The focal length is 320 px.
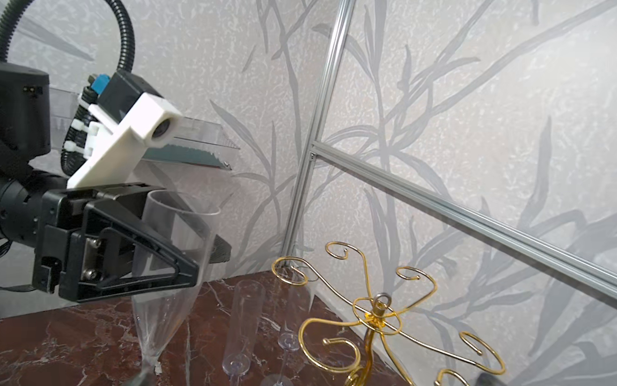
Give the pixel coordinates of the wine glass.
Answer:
(183, 225)

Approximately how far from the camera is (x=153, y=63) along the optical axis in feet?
2.204

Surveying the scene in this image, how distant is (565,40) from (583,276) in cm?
37.2

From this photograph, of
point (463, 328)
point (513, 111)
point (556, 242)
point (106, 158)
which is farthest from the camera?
point (463, 328)

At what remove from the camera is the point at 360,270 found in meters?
0.873

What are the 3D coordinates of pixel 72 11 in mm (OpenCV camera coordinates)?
(-416, -298, 569)

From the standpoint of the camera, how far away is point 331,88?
0.951 meters

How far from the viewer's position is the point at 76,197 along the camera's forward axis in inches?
8.65

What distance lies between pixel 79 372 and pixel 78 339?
0.254 feet

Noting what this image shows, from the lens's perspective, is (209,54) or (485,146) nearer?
(485,146)

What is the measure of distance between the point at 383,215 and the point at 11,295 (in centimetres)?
83.6

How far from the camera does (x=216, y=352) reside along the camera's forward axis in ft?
2.130

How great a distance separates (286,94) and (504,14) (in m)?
0.525

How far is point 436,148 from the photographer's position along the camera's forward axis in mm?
722

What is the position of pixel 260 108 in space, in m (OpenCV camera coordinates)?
(-0.130, -0.212, 0.862)

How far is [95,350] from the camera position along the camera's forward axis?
1.908 ft

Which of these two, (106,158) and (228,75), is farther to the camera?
(228,75)

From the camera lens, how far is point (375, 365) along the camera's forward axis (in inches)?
28.87
